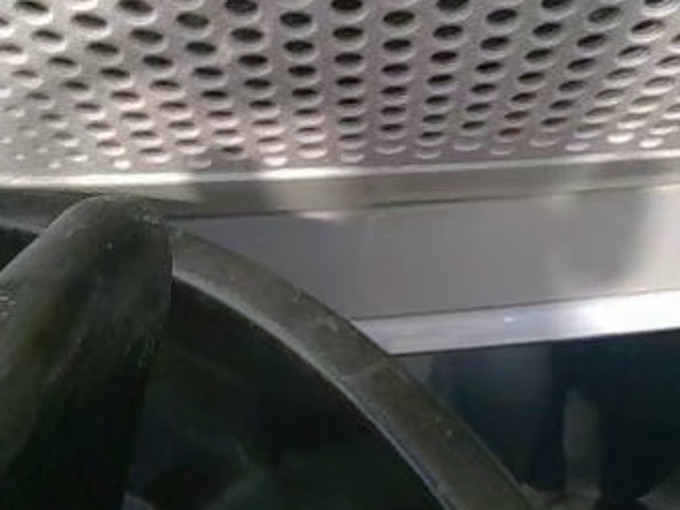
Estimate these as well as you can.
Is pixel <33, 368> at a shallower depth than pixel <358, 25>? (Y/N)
Y
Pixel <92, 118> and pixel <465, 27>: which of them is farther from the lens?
Pixel <92, 118>
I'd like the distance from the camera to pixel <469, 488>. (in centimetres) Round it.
11 cm
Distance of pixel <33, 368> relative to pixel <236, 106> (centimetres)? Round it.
8 cm
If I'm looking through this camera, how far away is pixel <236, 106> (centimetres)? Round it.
14 cm
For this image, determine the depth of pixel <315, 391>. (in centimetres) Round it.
13 cm
